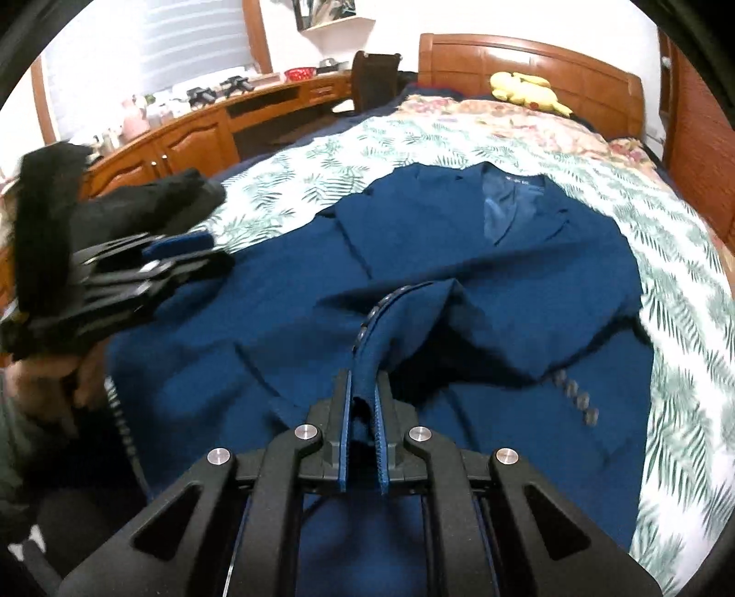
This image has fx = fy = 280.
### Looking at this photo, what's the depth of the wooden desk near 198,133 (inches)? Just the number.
36

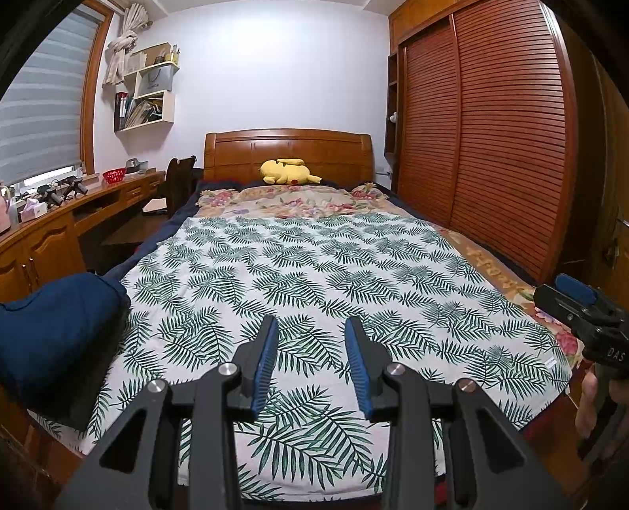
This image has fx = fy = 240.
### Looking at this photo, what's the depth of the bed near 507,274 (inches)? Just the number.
25

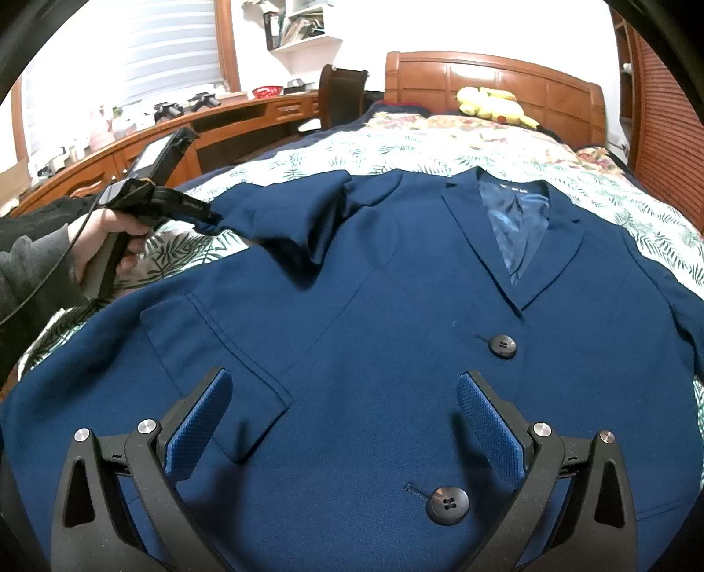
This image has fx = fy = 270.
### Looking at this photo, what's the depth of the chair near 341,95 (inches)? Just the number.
43

